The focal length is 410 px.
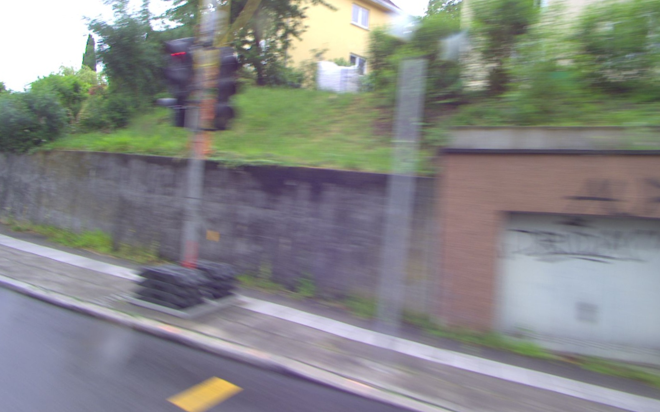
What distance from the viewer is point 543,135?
5619mm

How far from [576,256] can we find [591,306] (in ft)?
2.09

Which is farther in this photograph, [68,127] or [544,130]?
[68,127]

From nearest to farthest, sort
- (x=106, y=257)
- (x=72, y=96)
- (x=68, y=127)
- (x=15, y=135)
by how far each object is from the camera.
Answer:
(x=106, y=257) < (x=15, y=135) < (x=68, y=127) < (x=72, y=96)

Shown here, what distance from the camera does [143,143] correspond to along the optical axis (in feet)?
27.3

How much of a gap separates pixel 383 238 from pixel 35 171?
28.6ft

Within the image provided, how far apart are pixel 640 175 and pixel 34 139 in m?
11.9

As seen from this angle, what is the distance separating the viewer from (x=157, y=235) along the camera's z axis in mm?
7701

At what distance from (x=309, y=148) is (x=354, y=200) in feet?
6.66

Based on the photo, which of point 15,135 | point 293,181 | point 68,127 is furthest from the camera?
point 68,127

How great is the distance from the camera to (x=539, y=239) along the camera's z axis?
546cm

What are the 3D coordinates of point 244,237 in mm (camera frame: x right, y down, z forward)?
(-1418, 504, 6906)

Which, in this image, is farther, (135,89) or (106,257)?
(135,89)

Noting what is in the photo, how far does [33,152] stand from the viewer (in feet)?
32.7

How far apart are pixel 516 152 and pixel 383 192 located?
1.85 metres

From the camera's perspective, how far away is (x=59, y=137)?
10.5m

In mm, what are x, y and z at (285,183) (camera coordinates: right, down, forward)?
(-716, -348, 6690)

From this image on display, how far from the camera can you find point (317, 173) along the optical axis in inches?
255

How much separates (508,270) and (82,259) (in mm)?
6984

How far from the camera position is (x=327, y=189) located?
6.39 metres

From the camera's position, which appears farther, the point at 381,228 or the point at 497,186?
the point at 381,228

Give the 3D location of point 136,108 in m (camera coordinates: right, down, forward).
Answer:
(-5.20, -2.54, 11.36)

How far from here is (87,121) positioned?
12.2m
